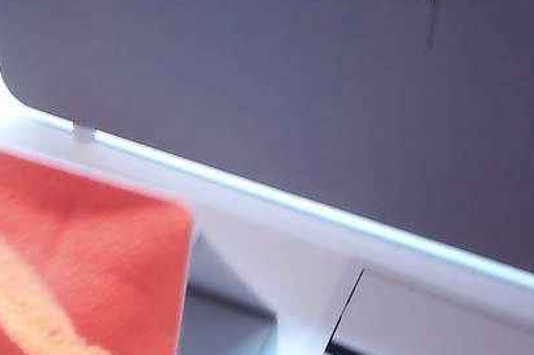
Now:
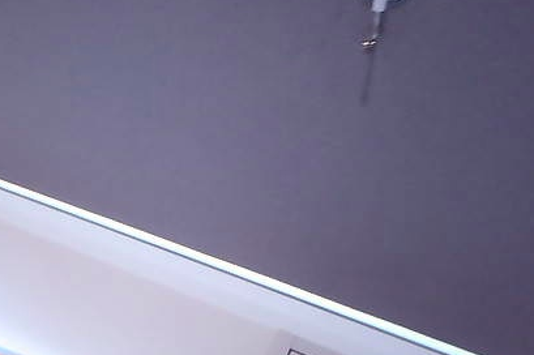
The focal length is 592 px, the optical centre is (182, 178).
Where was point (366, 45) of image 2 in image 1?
out of view
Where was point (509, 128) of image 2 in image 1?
out of view
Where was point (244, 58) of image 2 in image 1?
[328, 15]
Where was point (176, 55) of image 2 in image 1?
[271, 16]
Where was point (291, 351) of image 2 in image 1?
[364, 272]
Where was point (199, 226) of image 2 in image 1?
[284, 168]
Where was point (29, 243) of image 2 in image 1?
[138, 186]
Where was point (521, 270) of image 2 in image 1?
out of view
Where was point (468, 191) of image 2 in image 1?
[518, 120]
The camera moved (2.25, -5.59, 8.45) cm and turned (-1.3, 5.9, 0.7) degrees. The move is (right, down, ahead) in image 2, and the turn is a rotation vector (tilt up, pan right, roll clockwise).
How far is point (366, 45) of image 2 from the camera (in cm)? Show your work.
In image 1: out of view, so can't triangulate
Depth by eye ~ 29.9 cm
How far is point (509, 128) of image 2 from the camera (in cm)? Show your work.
In image 1: out of view, so can't triangulate
Depth by eye ~ 29.2 cm
